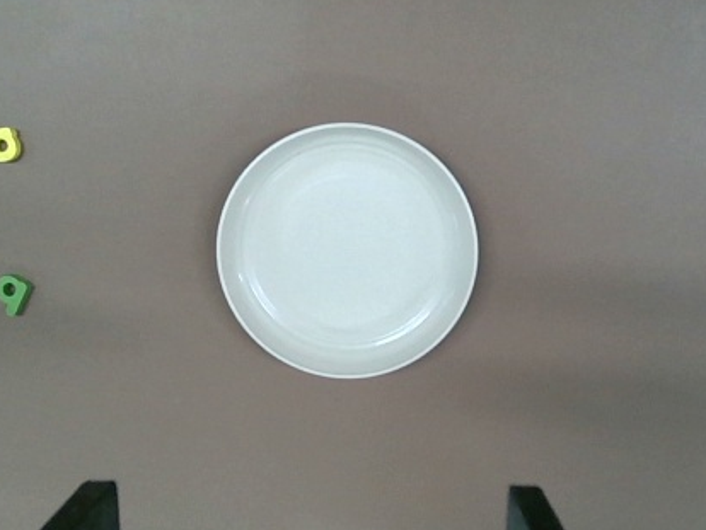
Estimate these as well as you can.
Compare point [452, 447] with point [587, 48]: which one is closer to the camera? Tell me briefly.
Should be point [587, 48].
Find the real distance, not the image one, between point [376, 276] and point [40, 220]. Tell me briefly.
Roughly 27 cm in a straight line.
Does point [376, 276] sit beyond the 130 cm mark from the camera? Reply YES or NO.
NO.
Say how far point [7, 147] is from point [587, 48]. Tell me briefly.
Estimated: 45 cm.
Tell me the distance from the viewpoint to point [430, 374]. Tell me briefly.
Around 54 cm.
